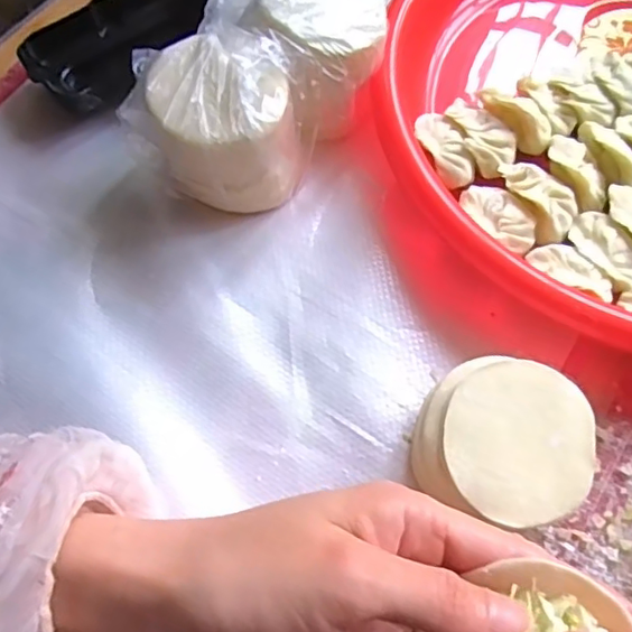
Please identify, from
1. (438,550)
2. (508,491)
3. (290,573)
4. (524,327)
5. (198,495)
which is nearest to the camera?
(290,573)

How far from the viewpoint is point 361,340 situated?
294 millimetres

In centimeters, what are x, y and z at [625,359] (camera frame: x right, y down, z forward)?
(14.1, 2.0, 28.9)

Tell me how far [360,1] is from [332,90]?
0.05 m

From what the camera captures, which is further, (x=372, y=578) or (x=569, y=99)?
(x=569, y=99)

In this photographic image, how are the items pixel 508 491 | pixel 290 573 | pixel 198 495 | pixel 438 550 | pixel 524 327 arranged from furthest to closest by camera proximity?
1. pixel 524 327
2. pixel 198 495
3. pixel 508 491
4. pixel 438 550
5. pixel 290 573

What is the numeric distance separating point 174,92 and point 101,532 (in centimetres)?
18.1

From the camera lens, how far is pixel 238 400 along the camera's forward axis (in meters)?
0.28

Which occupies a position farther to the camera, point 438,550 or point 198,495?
point 198,495

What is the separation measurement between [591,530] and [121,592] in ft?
0.59

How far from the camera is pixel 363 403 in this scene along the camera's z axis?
28.1cm

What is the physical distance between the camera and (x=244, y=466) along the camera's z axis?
0.885ft

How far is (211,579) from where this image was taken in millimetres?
185

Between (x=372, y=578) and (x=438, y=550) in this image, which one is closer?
(x=372, y=578)

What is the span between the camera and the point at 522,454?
0.24 m

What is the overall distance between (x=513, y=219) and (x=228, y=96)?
139mm

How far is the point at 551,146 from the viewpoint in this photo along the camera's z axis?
310 mm

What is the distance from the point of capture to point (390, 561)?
0.19 m

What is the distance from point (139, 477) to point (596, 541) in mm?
181

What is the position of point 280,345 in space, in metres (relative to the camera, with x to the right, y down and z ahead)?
(-0.016, 0.014, 0.294)

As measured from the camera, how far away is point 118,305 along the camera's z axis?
30.4 centimetres

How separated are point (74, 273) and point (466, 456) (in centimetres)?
20.3

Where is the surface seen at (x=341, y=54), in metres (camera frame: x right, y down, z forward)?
(0.012, -0.120, 0.291)
